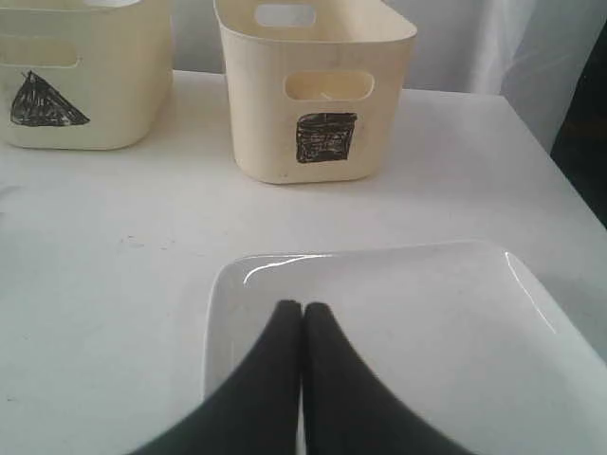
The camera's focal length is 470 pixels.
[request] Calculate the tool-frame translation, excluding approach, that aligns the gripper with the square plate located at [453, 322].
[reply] Right 0.112 m / down 0.123 m.
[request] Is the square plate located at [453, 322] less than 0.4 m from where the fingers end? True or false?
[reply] True.
